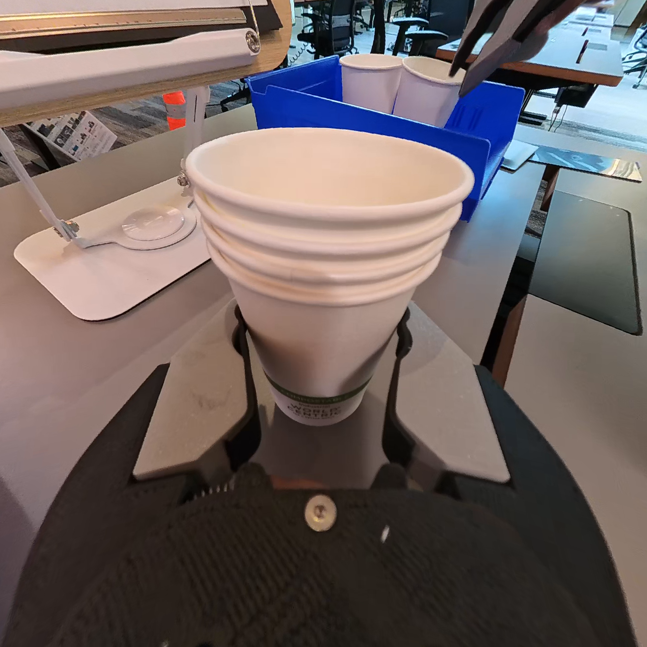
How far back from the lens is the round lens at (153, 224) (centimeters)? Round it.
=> 29 cm
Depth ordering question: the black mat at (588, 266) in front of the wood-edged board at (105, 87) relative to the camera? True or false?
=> false
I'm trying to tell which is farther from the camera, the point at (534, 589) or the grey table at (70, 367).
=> the grey table at (70, 367)
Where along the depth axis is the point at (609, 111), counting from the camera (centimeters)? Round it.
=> 315 cm
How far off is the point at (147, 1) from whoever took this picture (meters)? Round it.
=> 0.17 m
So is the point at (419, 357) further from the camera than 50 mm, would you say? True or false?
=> true
